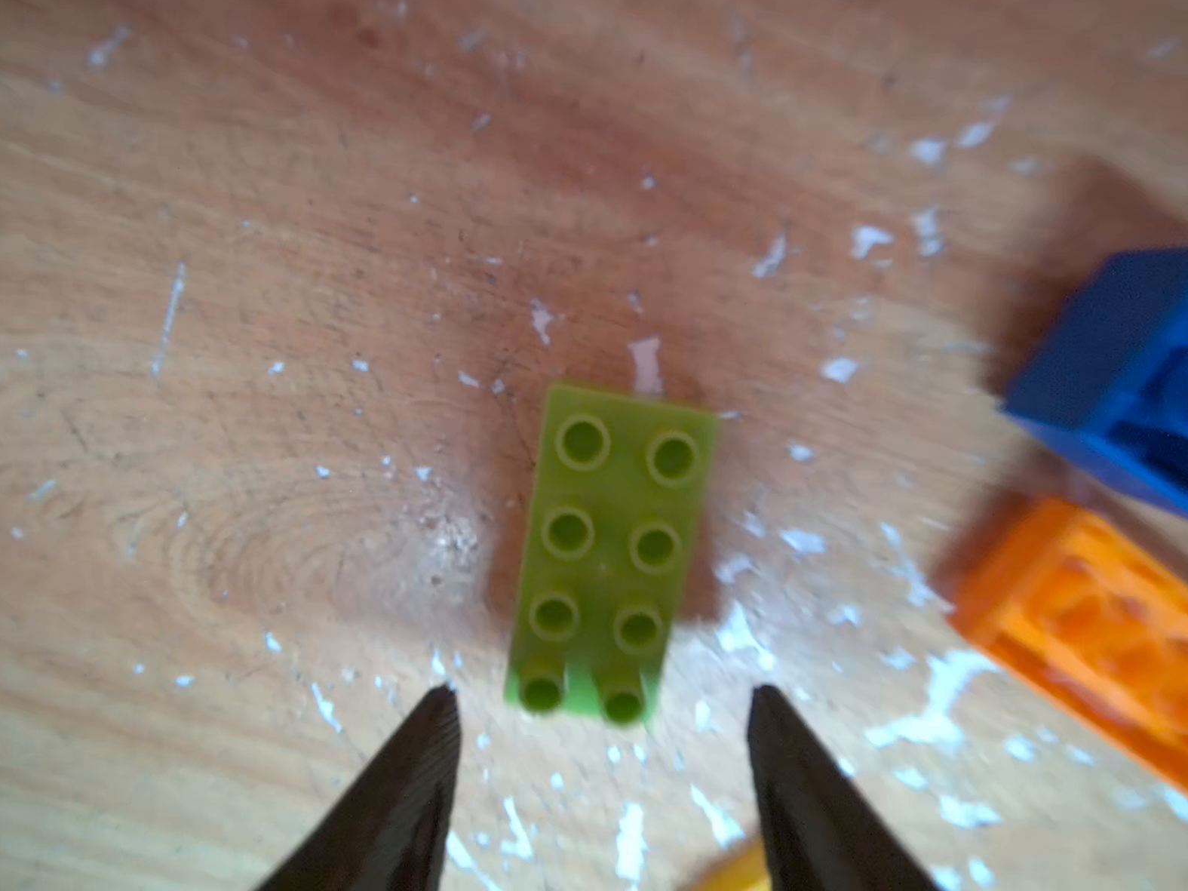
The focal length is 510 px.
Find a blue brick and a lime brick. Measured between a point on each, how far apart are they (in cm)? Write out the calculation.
Blue brick: at (1183, 385), depth ≈ 7.9 cm
Lime brick: at (612, 551), depth ≈ 9.2 cm
Difference in the image plane ≈ 9.3 cm
Depth difference = 9.2 - 7.9 = 1.3 cm
Straight-line distance = sqrt(difference in the image plane^2 + depth difference^2) = sqrt(9.3^2 + 1.3^2) = 9.4 cm
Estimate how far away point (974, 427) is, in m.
0.10
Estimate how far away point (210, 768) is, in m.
0.12
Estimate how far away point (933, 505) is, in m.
0.11
